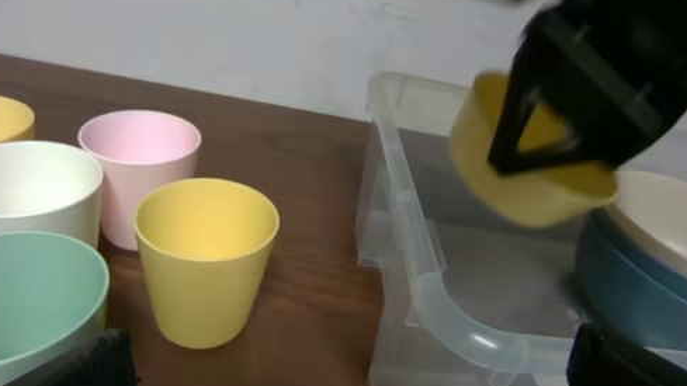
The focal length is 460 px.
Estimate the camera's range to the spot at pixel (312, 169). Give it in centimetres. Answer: 48.8 centimetres
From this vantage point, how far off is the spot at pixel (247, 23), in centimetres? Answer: 55.0 centimetres
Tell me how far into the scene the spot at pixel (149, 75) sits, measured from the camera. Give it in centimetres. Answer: 58.4 centimetres
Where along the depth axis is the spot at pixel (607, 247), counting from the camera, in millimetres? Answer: 336 millimetres
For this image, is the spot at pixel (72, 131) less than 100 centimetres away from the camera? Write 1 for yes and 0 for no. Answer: 1
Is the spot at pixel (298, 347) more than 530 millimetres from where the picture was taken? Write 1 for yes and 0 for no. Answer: 0
